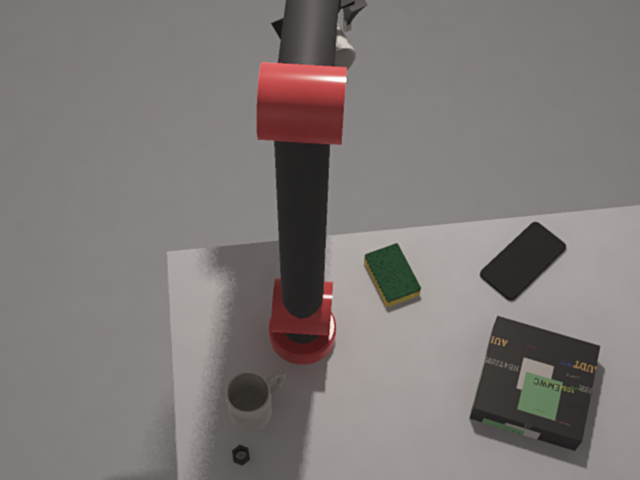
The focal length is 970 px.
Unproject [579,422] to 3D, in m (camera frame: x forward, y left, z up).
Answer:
(1.483, -0.397, -0.279)

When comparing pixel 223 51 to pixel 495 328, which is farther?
pixel 223 51

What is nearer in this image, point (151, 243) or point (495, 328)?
point (495, 328)

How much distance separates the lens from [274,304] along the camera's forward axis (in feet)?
4.822

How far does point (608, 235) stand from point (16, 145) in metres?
1.681

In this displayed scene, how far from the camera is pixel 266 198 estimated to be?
2.606m

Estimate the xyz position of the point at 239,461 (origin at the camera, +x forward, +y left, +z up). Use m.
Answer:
(1.476, 0.123, -0.337)

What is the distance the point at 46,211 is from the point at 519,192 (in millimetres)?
1270

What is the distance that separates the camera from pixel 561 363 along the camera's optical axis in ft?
5.025

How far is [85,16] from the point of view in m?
2.926

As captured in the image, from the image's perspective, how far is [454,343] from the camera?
62.85 inches

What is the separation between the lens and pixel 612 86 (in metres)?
2.824

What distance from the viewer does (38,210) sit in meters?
2.574

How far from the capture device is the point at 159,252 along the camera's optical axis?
2.516 meters

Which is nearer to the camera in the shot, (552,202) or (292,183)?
(292,183)

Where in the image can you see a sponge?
(392,275)

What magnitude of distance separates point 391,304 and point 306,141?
638 millimetres

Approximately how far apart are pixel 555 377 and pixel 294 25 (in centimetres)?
74.1

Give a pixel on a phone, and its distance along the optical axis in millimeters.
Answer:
(522, 261), 1668 millimeters
